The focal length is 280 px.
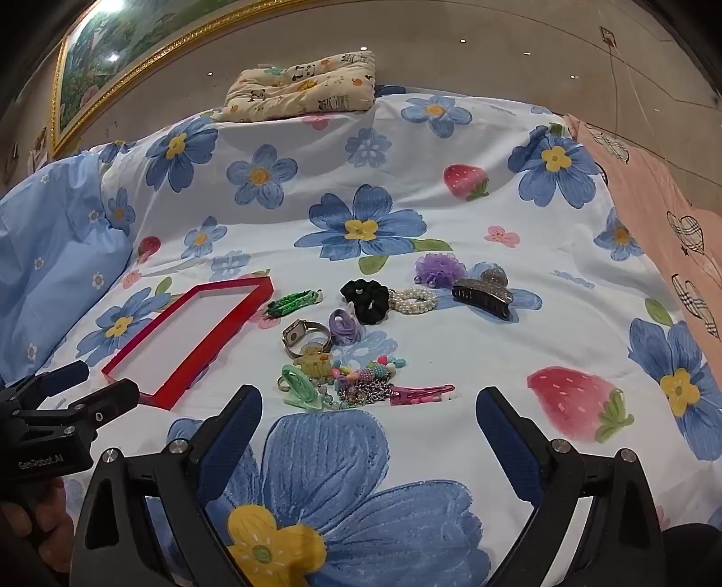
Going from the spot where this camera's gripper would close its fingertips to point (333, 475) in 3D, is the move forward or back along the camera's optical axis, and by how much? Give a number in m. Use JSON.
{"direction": "forward", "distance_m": 0.046}

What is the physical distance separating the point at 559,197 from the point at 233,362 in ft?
2.35

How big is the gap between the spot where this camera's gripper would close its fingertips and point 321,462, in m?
0.10

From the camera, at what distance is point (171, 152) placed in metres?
0.54

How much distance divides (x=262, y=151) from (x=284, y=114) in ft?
0.40

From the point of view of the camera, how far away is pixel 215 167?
57.3 cm

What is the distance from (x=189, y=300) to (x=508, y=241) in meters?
0.68

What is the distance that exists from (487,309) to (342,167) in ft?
1.63

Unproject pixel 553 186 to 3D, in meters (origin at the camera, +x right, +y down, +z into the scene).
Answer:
(0.438, -0.289, 0.497)

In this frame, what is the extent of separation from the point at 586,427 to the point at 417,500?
158mm

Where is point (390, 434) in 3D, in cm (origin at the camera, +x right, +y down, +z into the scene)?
(1.8, 9.6, 20.0)

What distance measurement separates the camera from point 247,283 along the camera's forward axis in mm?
478

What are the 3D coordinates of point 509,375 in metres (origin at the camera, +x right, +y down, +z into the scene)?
(0.142, 0.066, 0.246)

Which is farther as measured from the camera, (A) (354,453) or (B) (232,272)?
(B) (232,272)

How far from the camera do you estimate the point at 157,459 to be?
0.179 feet

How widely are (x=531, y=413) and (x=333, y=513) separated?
6.95 inches

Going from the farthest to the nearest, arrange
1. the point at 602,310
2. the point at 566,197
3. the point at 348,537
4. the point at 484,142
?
1. the point at 484,142
2. the point at 566,197
3. the point at 602,310
4. the point at 348,537

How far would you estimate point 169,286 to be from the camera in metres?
0.55

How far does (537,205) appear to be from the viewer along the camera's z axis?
1.709ft

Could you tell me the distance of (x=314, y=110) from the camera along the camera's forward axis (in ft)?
1.88

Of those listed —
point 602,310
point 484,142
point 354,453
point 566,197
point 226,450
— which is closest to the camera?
point 226,450

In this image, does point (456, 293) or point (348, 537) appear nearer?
point (348, 537)

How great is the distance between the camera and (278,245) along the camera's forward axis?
600 millimetres

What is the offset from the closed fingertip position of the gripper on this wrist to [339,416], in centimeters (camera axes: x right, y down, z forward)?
(-2.3, 4.9, 8.1)

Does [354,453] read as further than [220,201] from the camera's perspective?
No

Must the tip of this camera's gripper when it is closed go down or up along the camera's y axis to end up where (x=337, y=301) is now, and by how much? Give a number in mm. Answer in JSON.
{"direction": "up", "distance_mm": 49}

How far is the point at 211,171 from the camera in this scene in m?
0.58
